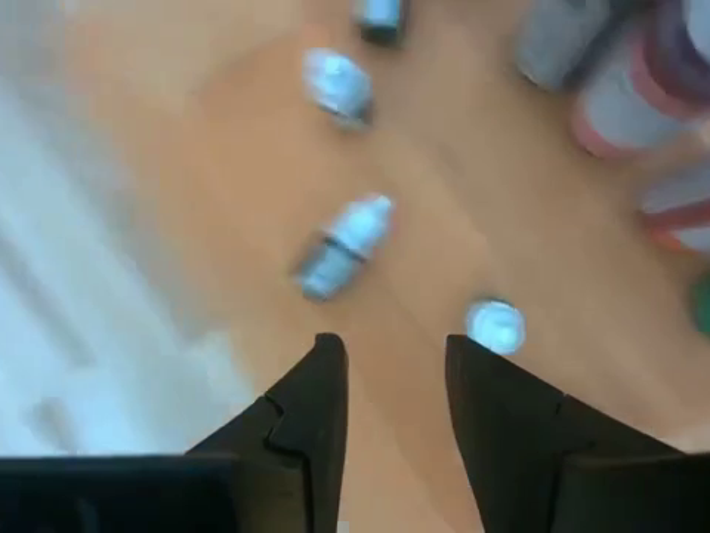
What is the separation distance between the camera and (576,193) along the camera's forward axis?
0.621ft

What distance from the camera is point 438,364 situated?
0.649 feet

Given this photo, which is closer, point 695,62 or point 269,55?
point 695,62

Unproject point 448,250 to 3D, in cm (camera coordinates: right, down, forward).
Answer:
(3.8, -0.6, 19.6)

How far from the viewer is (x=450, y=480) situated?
19.8 cm

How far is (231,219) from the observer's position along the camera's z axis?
20.8cm

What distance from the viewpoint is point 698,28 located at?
0.104 meters

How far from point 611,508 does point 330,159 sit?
172mm

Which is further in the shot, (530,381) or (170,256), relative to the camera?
(170,256)

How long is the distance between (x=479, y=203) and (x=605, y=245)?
51 mm

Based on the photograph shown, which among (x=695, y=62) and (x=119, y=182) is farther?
(x=119, y=182)

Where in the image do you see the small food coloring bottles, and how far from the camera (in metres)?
[340,247], 0.185 metres

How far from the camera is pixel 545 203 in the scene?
0.626ft

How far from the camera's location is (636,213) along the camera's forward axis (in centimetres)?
18.6

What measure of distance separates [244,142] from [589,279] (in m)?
0.152

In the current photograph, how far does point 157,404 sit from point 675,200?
0.219 m

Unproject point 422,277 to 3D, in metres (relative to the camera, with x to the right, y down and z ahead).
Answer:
(0.028, 0.005, 0.198)

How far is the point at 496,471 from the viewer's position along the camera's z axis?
78 mm
